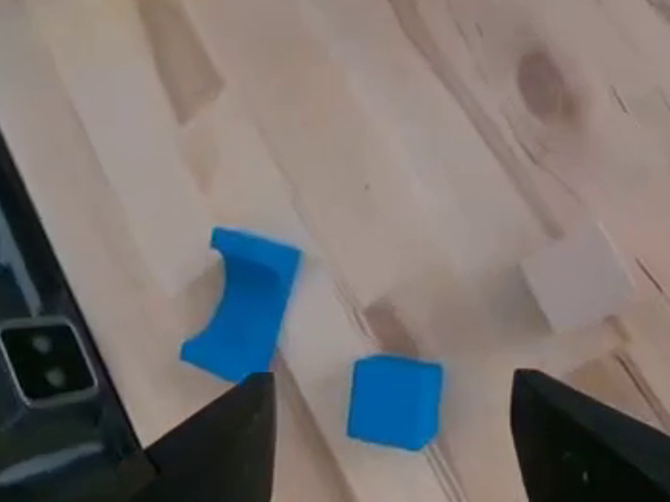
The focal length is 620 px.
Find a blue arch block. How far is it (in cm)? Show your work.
Position in the image: (230, 352)
Endpoints: (219, 376), (259, 237)
Span in the image = sqrt((259 - 219)^2 + (376 - 237)^2) = 145 px
True span: about 6.2 cm
Depth = focal length * true span / span in the image = 620 * 6.2 / 145 = 26.5 cm
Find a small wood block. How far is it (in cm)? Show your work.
Position in the image: (583, 287)
Endpoints: (537, 302), (620, 260)
Span in the image = sqrt((620 - 537)^2 + (302 - 260)^2) = 93 px
True span: about 3.0 cm
Depth = focal length * true span / span in the image = 620 * 3.0 / 93 = 20.0 cm
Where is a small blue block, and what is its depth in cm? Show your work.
Position in the image: (396, 382)
Endpoints: (390, 445), (400, 358)
Span in the image = sqrt((400 - 390)^2 + (445 - 358)^2) = 88 px
True span: about 3.3 cm
Depth = focal length * true span / span in the image = 620 * 3.3 / 88 = 23.2 cm
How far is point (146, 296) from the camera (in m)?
0.317
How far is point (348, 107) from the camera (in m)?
0.276
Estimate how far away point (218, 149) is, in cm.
30.1
